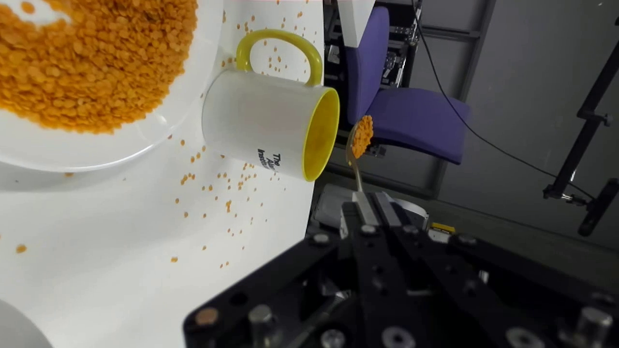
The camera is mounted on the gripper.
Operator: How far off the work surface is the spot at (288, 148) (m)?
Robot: 0.083 metres.
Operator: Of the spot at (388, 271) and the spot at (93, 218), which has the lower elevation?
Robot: The spot at (93, 218).
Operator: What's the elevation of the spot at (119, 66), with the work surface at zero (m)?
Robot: 0.016 metres.
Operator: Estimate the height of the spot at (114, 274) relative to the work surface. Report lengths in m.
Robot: 0.000 metres.
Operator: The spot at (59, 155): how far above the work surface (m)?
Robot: 0.015 metres.
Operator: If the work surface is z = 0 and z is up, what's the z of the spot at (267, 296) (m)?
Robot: 0.146 metres.
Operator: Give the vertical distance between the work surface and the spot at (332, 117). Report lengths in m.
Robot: 0.092 metres.
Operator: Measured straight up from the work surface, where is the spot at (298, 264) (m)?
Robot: 0.148 metres.
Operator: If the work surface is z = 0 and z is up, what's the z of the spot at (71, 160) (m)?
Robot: 0.017 metres.
